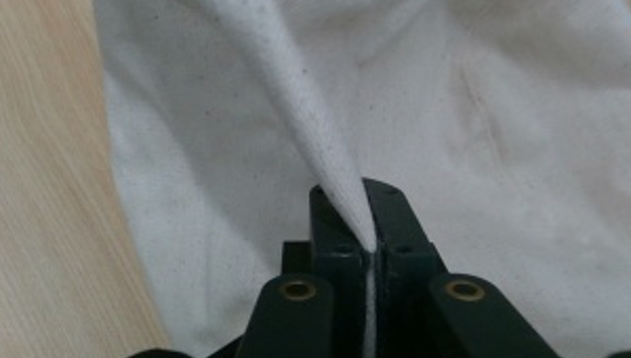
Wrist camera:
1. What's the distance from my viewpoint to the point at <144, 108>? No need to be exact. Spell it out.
seventeen centimetres
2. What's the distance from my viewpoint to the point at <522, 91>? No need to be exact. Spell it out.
nineteen centimetres
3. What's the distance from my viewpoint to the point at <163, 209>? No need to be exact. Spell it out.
seventeen centimetres
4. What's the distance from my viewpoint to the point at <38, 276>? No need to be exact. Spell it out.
seventeen centimetres
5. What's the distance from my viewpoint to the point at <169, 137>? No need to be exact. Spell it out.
seventeen centimetres
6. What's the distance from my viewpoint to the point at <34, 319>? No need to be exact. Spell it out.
sixteen centimetres
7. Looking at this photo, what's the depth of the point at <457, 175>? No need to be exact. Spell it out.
eighteen centimetres
